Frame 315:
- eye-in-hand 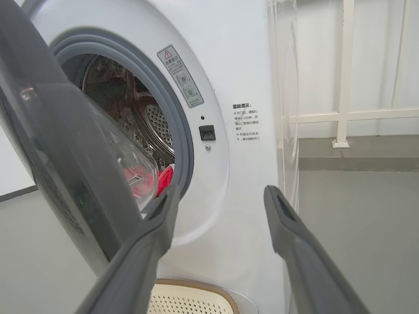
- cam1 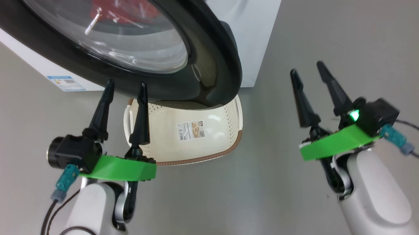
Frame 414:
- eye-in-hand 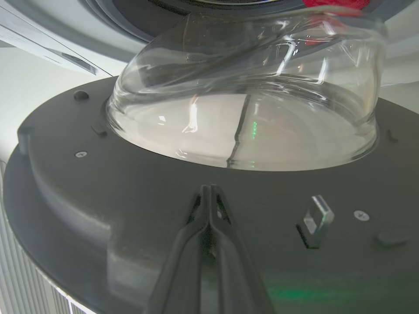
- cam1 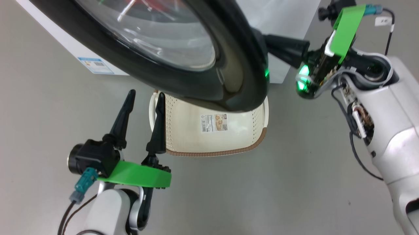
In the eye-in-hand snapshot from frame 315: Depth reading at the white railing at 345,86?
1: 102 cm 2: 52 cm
1
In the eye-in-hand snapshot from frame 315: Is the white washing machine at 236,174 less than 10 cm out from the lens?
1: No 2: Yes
1
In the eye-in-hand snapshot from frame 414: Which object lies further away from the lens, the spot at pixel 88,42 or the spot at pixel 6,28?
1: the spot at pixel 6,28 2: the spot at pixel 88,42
2
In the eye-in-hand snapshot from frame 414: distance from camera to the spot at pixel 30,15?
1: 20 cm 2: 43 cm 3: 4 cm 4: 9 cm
1
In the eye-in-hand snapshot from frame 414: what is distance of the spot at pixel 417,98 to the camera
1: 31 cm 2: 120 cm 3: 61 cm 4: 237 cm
3
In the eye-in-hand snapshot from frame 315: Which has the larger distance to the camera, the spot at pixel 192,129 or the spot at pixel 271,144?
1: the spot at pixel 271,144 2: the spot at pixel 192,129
2
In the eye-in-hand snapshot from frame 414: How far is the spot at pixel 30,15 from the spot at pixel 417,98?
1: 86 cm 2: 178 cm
1
